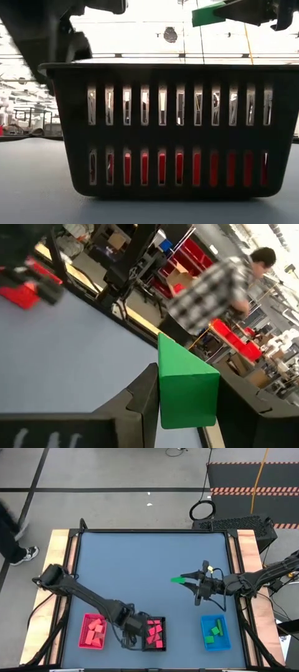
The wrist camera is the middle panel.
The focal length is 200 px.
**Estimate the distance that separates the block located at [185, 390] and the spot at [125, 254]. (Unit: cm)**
Around 53.5 cm, point to point.

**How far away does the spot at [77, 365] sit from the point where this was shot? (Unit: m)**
Roughly 0.418 m from the viewpoint.

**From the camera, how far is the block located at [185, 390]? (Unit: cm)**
Estimated at 8.9 cm.

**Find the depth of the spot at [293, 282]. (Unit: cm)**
The depth is 396.0 cm.

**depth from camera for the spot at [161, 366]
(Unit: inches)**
Around 3.8 in.

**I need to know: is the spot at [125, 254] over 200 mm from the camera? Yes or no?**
yes

